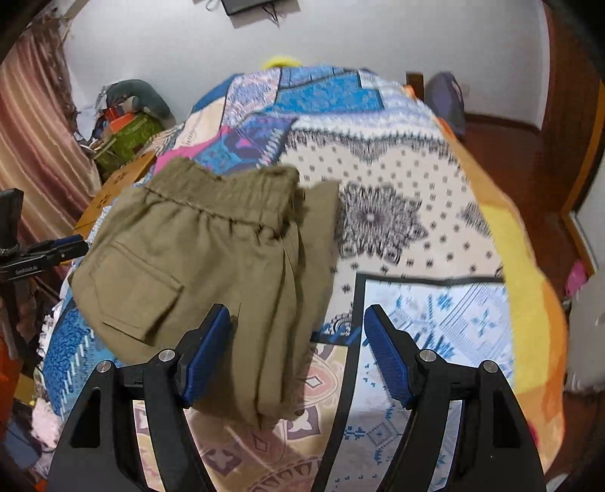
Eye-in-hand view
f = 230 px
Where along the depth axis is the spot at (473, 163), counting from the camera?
around 25.7 cm

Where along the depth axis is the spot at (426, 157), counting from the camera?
around 23.9 cm

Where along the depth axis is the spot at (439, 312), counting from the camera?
around 14.2 cm

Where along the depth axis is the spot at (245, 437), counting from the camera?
around 9.6 cm

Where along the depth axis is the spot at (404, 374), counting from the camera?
around 6.5 cm

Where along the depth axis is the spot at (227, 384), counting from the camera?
around 10.1 cm

